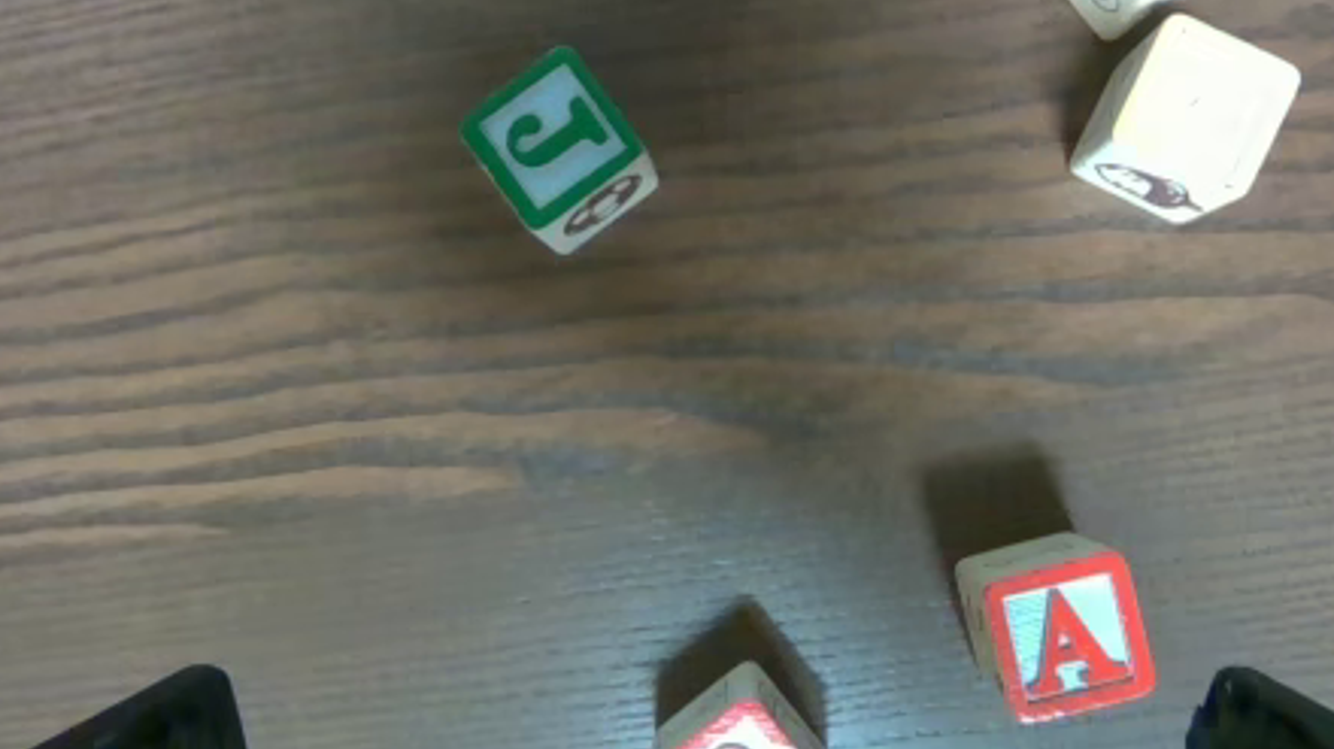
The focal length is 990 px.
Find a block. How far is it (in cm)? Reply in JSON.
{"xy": [550, 134], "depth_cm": 20.4}
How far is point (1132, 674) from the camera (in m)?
0.198
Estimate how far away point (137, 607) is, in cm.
23.8
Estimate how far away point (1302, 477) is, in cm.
22.7
